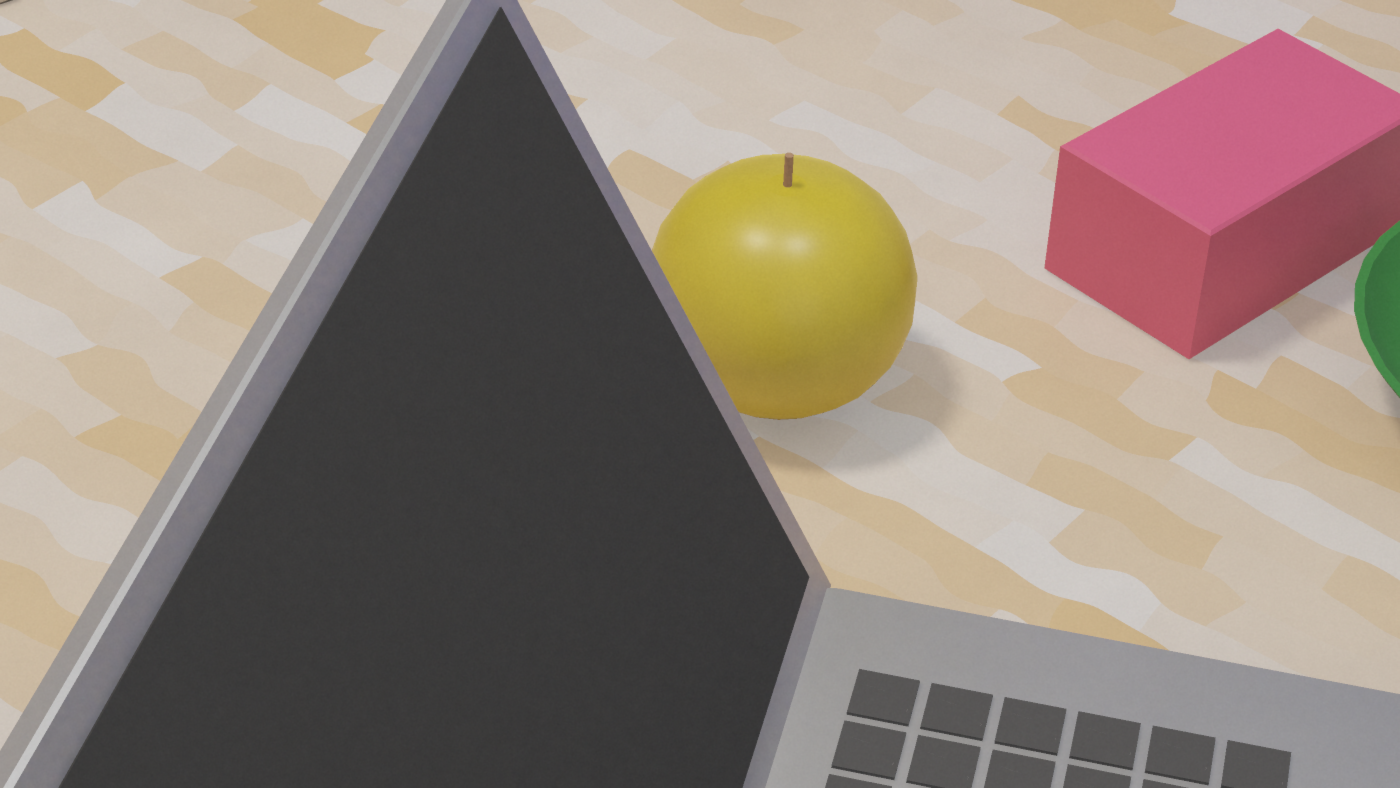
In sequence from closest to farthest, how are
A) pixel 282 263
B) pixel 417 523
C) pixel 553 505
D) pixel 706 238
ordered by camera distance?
pixel 417 523
pixel 553 505
pixel 706 238
pixel 282 263

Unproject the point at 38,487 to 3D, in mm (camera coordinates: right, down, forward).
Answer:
(-185, 26, 813)

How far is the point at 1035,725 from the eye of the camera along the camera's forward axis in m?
0.734

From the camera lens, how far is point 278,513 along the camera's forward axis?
55.5 cm

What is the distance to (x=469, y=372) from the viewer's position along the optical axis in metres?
0.628

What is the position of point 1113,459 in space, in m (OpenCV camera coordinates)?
(0.119, 0.019, 0.835)

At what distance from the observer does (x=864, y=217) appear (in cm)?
81.0

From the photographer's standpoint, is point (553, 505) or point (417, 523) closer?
point (417, 523)

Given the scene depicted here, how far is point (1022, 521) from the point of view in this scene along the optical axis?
2.668 ft

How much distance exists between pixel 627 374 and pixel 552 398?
3.9 centimetres

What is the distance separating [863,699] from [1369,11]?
0.407m

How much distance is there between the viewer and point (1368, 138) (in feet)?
2.885

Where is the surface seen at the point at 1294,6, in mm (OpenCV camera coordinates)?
(211, -137, 1027)

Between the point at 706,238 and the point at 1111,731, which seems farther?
the point at 706,238

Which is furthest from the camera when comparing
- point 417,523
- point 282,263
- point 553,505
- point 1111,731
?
point 282,263

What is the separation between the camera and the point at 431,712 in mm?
588

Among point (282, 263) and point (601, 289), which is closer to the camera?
point (601, 289)

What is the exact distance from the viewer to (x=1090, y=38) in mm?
1007

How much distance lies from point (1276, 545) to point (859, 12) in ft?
0.957

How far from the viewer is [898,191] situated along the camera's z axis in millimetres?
934

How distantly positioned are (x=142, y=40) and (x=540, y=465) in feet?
1.309

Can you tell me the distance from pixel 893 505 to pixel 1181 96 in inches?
6.81

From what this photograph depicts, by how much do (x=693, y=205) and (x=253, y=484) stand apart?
0.945 feet
